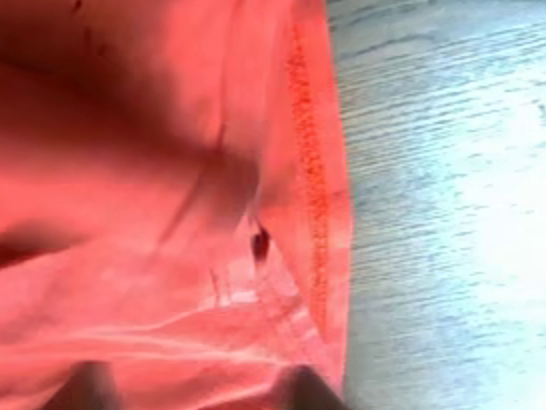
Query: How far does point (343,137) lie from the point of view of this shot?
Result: 20.8 centimetres
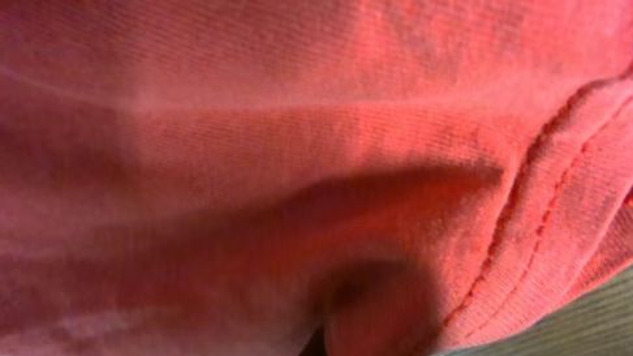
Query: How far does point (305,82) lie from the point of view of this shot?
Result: 6.5 centimetres
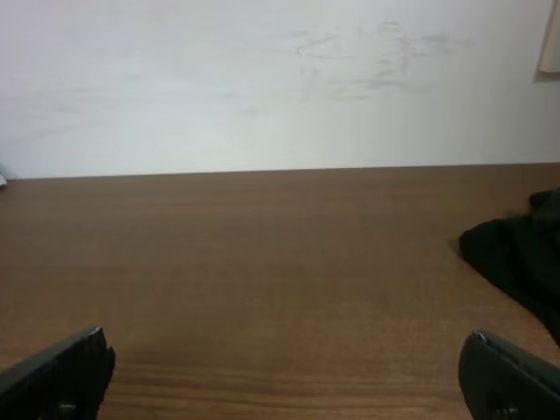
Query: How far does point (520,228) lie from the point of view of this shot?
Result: 38.2 centimetres
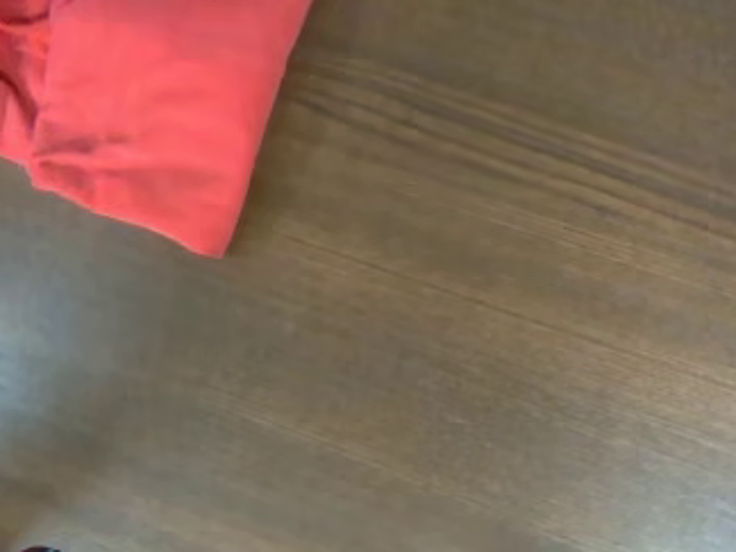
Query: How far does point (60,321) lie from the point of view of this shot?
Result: 44.3 centimetres
